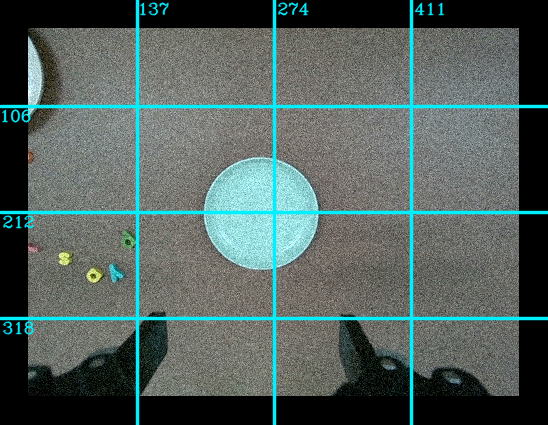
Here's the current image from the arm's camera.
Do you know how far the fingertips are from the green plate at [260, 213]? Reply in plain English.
37.2 cm in a straight line.
